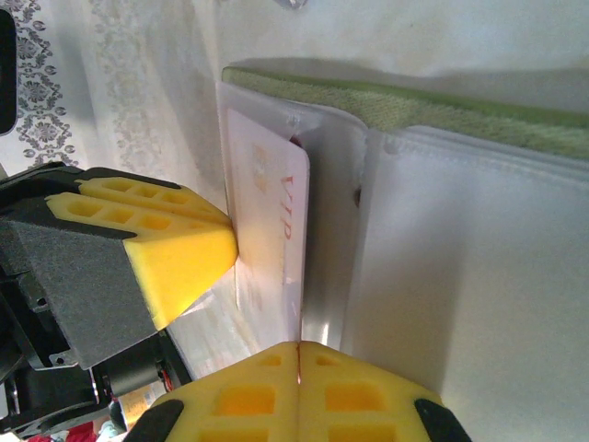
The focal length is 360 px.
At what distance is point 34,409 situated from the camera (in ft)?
1.068

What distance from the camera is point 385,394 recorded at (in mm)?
66

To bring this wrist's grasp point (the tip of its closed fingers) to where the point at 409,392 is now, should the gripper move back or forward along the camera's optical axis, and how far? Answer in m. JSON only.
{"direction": "back", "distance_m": 0.027}

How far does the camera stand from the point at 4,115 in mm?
133

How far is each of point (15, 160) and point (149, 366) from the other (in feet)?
1.327

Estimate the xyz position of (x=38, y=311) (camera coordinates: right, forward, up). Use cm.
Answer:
(-9.0, 12.5, -3.0)

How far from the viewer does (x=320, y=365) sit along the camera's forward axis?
0.257 feet

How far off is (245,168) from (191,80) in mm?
75

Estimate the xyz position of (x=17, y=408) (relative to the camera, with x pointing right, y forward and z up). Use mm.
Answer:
(-249, 321, -164)

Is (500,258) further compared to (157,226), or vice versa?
(157,226)

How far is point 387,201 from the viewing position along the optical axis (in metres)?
0.078

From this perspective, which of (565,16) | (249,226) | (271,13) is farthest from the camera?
(249,226)

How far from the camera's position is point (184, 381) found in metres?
0.354

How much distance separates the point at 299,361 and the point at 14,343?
11.9cm

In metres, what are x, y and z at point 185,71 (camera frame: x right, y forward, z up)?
(-0.051, 0.167, 0.071)

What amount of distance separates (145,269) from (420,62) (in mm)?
96

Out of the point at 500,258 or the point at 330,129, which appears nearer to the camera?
the point at 500,258

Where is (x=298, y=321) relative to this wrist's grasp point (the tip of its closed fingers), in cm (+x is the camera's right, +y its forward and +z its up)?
(0.0, 0.5, 0.9)

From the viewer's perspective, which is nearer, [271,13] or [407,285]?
[407,285]

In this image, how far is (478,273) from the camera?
6.4 cm

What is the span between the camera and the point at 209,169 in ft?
0.556

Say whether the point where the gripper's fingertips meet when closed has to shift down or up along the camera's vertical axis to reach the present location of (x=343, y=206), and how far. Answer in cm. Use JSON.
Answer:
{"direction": "up", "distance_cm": 4.0}

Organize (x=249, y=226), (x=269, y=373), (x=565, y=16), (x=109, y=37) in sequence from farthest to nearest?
(x=109, y=37)
(x=249, y=226)
(x=269, y=373)
(x=565, y=16)

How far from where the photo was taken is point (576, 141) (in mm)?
47

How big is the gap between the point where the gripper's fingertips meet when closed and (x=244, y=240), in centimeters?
5.1

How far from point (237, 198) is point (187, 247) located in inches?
0.94

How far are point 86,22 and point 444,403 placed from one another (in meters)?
0.496
